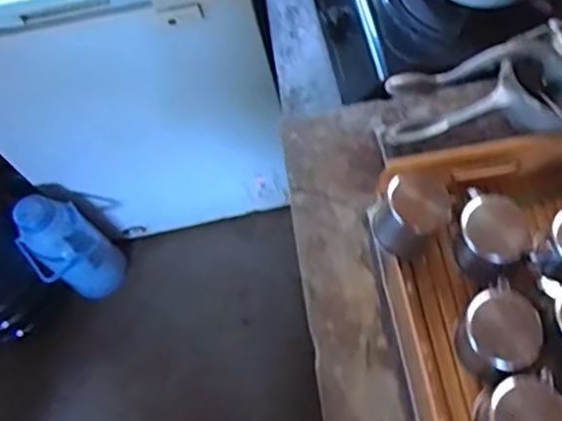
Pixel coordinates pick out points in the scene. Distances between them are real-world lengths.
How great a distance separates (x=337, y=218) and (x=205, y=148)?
81.4 cm

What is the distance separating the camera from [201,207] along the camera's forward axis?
63.56 inches

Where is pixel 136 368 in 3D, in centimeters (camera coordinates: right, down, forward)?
(-33.4, 36.2, 157.7)

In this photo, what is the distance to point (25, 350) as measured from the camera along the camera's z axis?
160.0 centimetres

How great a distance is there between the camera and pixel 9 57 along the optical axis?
107.9 cm

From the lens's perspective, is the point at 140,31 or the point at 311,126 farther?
the point at 140,31

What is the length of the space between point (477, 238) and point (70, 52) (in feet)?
2.668

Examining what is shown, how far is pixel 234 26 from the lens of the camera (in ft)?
3.476

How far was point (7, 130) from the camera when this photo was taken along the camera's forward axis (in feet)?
4.191

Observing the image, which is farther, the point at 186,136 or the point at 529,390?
the point at 186,136

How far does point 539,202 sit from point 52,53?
0.844 m

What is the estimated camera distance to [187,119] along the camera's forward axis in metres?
1.359

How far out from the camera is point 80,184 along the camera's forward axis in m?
1.486

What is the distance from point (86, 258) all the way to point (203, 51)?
23.47 inches

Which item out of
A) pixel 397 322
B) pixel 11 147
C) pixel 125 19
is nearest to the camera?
pixel 397 322

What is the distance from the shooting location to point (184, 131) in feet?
4.568

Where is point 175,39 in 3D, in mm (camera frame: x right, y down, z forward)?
(-186, -303, 1091)

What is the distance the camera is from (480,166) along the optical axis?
65.2 cm

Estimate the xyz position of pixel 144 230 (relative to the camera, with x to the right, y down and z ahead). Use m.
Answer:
(-0.344, 0.043, 1.666)

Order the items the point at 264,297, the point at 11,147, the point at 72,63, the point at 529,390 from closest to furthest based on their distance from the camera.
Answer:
the point at 529,390 → the point at 72,63 → the point at 11,147 → the point at 264,297

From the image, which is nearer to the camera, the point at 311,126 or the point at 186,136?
the point at 311,126

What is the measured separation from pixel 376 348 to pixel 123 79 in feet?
2.646

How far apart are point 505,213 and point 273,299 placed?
0.991m
